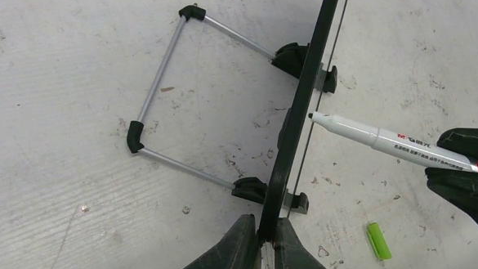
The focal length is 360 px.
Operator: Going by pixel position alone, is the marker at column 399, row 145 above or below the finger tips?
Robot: Above
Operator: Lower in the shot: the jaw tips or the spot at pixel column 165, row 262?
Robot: The spot at pixel column 165, row 262
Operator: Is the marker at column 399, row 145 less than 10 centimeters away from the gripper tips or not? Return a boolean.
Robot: True
